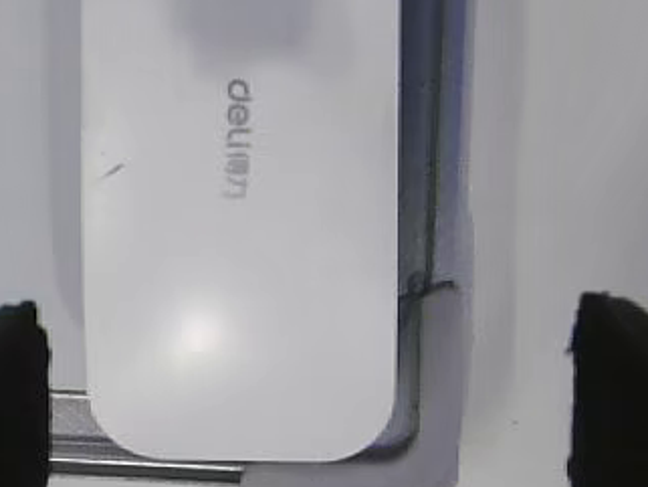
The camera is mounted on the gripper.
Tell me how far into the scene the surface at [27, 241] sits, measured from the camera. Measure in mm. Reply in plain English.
The surface at [27, 241] is at a depth of 225 mm.
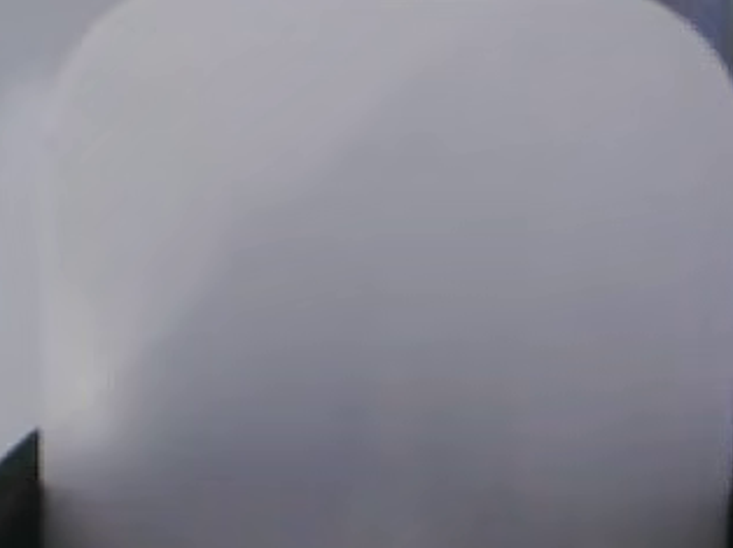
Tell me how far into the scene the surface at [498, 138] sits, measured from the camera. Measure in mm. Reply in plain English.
The surface at [498, 138] is at a depth of 96 mm.
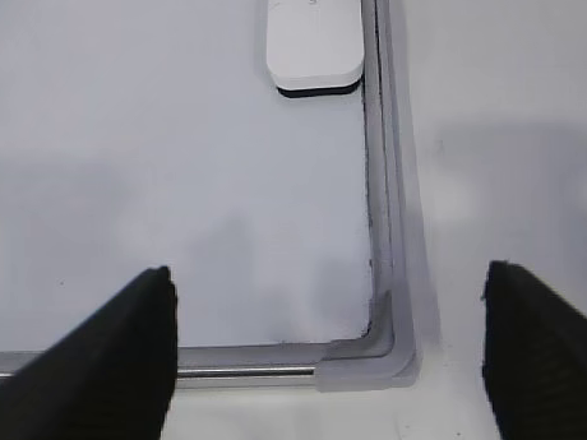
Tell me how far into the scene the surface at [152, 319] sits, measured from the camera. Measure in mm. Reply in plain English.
The surface at [152, 319] is at a depth of 109 mm.
